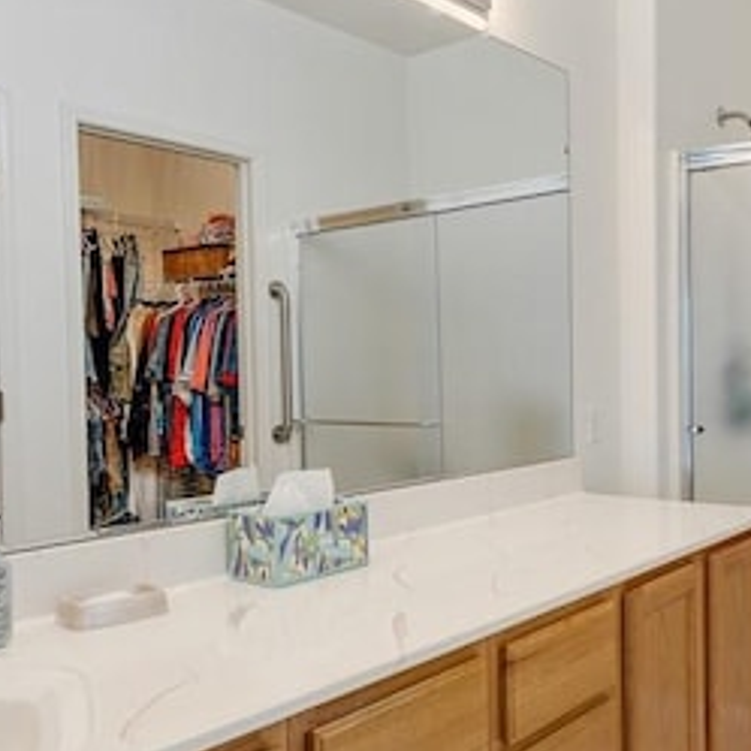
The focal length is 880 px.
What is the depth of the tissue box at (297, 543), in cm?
151.1
